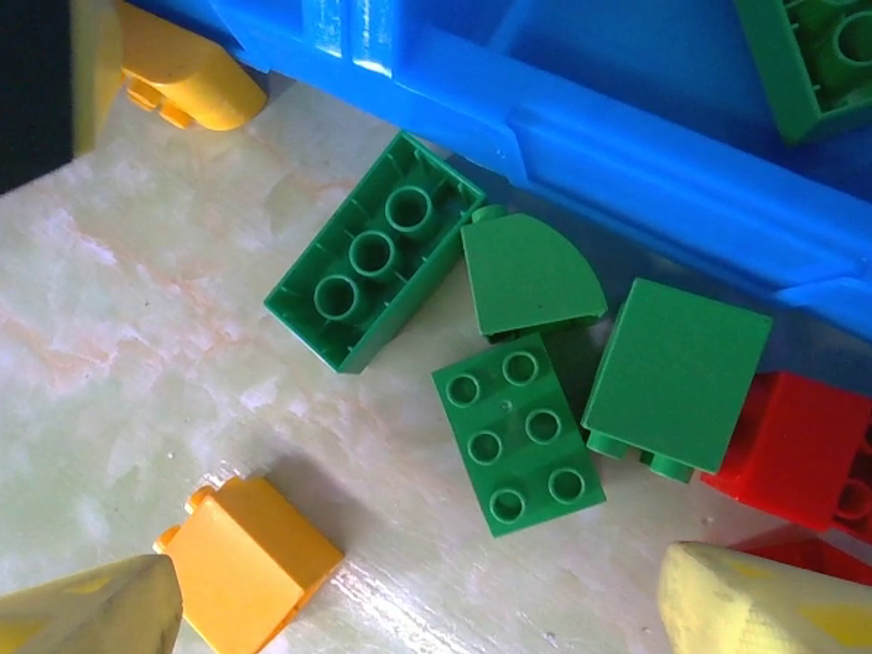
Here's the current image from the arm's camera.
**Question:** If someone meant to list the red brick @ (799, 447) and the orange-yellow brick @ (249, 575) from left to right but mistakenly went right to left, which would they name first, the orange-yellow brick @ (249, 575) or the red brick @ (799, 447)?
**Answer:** the red brick

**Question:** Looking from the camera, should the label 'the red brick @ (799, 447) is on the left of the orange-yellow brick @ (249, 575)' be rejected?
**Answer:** yes

